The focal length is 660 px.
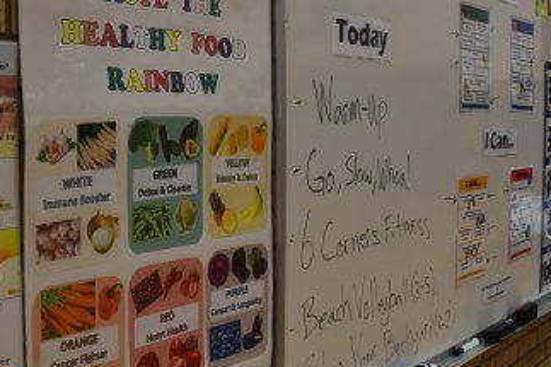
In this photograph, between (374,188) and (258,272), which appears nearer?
(258,272)

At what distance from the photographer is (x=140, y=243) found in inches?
46.4

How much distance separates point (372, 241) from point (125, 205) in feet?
2.63

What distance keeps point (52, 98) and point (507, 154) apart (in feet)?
6.01

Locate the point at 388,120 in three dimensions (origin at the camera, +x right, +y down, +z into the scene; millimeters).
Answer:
(290, -166, 1778)

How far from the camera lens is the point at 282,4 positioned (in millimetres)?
1404

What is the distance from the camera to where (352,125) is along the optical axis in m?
1.65

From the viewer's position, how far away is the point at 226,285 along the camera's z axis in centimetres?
135

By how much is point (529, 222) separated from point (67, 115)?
81.3 inches

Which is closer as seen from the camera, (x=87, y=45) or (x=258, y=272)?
(x=87, y=45)

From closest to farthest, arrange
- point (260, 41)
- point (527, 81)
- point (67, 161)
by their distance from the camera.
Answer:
point (67, 161)
point (260, 41)
point (527, 81)

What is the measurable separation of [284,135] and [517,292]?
152 centimetres

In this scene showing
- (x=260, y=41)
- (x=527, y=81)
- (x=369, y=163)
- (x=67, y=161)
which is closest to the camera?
(x=67, y=161)

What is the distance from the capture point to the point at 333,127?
1578mm

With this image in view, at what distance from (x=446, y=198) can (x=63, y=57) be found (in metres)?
1.37

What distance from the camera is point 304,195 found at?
1507 millimetres

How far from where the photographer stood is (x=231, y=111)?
4.33 ft

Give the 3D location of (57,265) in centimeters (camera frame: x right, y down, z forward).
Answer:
(-35, 13, 104)

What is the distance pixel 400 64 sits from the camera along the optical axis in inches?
71.8

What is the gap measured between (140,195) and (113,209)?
62 millimetres

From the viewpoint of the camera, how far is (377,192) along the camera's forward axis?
1758 mm

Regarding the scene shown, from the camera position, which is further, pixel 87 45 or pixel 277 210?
pixel 277 210

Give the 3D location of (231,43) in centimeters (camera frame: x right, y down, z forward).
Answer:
(-9, -28, 131)
